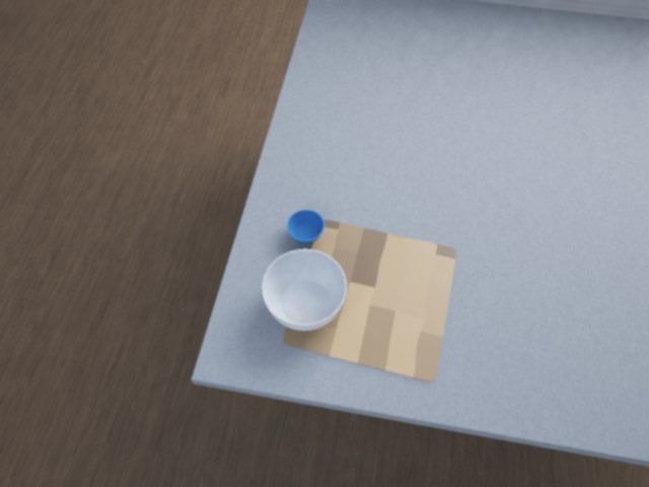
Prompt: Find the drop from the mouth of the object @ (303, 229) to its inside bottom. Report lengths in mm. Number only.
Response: 29

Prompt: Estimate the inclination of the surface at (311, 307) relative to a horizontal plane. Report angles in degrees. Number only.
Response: 0

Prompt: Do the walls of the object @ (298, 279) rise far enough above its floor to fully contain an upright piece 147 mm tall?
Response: no

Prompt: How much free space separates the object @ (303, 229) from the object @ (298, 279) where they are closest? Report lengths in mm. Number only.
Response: 48

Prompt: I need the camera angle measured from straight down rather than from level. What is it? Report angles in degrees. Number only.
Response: 31

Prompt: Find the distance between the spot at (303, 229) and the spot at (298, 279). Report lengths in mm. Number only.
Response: 114

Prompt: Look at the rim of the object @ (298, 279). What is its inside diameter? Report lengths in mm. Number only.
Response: 143

